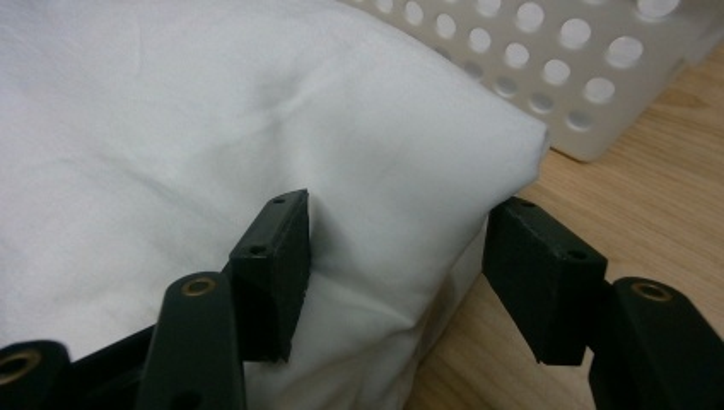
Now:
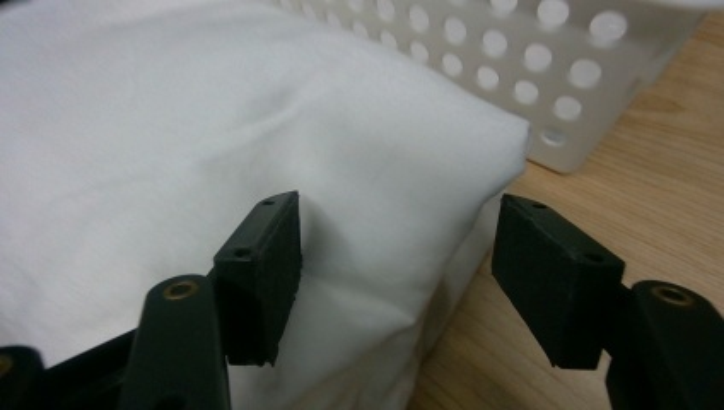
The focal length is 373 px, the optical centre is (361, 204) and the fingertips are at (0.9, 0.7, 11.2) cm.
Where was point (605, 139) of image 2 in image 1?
[627, 130]
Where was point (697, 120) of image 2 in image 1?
[720, 117]
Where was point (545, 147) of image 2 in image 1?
[569, 133]
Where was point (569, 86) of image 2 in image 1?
[605, 66]
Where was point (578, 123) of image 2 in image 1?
[607, 107]
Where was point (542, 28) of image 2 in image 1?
[585, 0]
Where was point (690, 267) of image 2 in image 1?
[709, 262]
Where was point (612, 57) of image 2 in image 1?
[657, 34]
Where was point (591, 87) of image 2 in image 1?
[629, 68]
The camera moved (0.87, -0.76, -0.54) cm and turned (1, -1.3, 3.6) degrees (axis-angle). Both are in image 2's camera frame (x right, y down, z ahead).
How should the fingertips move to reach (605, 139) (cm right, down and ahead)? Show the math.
In image 1: (627, 130)
Lens distortion: small
Corrected for the turn = (627, 130) rotated by (-1, 1.3, -3.6) degrees = (634, 119)
Parallax in x = 634 - 605 = 29 px
Pixels from centre = 634 - 361 = 273 px
Depth = (focal length · move right - pixels from centre · move ahead) / parallax = (373 · 0.87 - 273 · (-0.54)) / 29 = (324.51 - (-147.42)) / 29 = 471.93 / 29 = 16.3 cm
Right of the camera = (x - centre x) · depth / focal length = (605 - 361) · 16.3 / 373 = 10.7 cm
Down from the camera = (y - centre y) · depth / focal length = (139 - 204) · 16.3 / 373 = -2.8 cm
From the fingertips = (right, down, depth) - fingertips = (10.7, -2.8, 16.3) - (0.9, 0.7, 11.2) = (9.8, -3.5, 5.1) cm
Would closing now pinch that exact spot? no
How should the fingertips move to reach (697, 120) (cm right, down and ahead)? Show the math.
In image 1: (720, 117)
Lens distortion: small
Corrected for the turn = (720, 117) rotated by (-1, 1.3, -3.6) degrees = (729, 99)
Parallax in x = 729 - 697 = 32 px
Pixels from centre = 729 - 361 = 368 px
Depth = (focal length · move right - pixels from centre · move ahead) / parallax = (373 · 0.87 - 368 · (-0.54)) / 32 = (324.51 - (-198.72)) / 32 = 523.23 / 32 = 16.4 cm
Right of the camera = (x - centre x) · depth / focal length = (697 - 361) · 16.4 / 373 = 14.8 cm
Down from the camera = (y - centre y) · depth / focal length = (120 - 204) · 16.4 / 373 = -3.7 cm
From the fingertips = (right, down, depth) - fingertips = (14.8, -3.7, 16.4) - (0.9, 0.7, 11.2) = (13.9, -4.4, 5.2) cm
Would closing now pinch that exact spot? no
